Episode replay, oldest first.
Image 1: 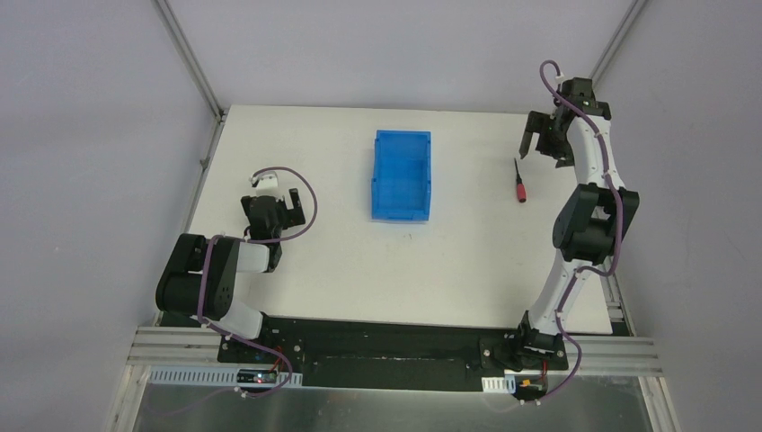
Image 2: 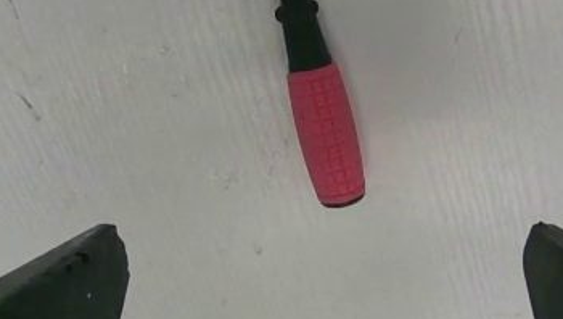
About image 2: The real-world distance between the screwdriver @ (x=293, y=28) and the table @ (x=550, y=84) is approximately 10 centimetres.
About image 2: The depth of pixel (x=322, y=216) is 30 centimetres.
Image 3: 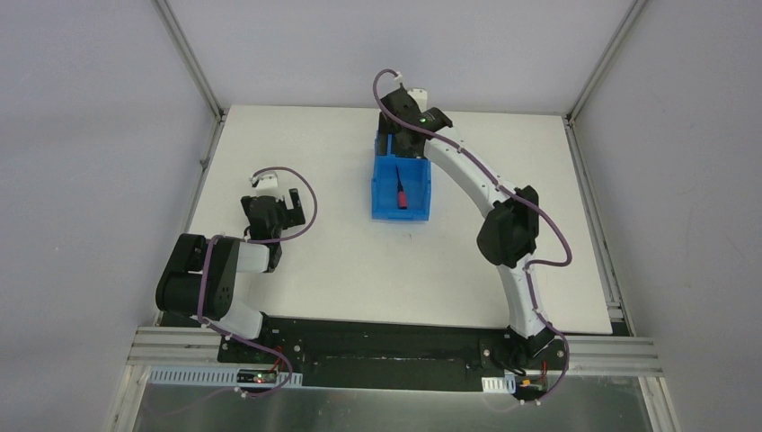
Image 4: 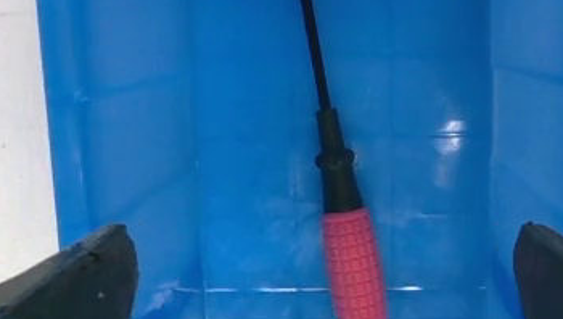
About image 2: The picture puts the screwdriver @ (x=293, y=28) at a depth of 25 centimetres.
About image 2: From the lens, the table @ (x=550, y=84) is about 26 centimetres away.
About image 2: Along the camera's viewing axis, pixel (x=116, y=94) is 28 centimetres out.
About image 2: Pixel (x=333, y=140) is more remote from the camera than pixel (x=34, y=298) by 15 centimetres.
